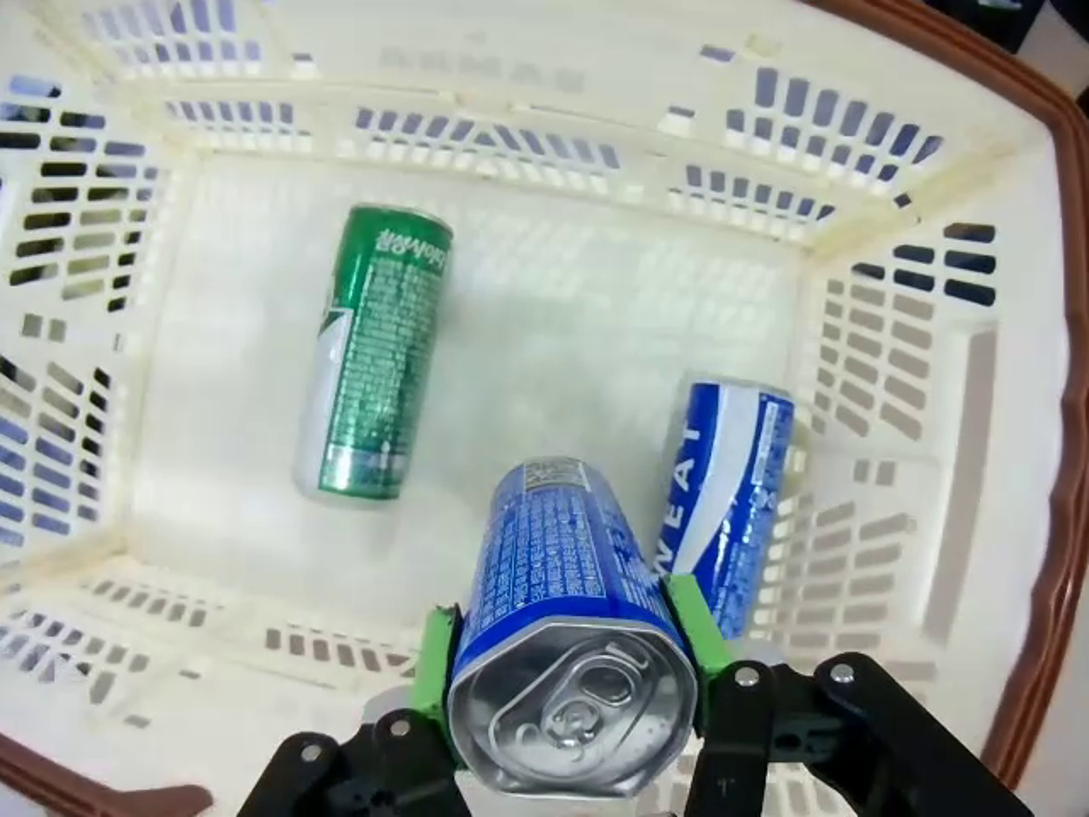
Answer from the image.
1. Which is closer to where the photo was taken from, the blue drink can at 569,623 or the green can at 375,373?
A: the green can B: the blue drink can
B
2. Find the true width of the green can at 375,373.
A: 2.0 inches B: 1.1 inches C: 7.1 inches D: 3.8 inches
A
3. wondering how long the green can at 375,373 is
A: 3.1 inches B: 5.0 inches
B
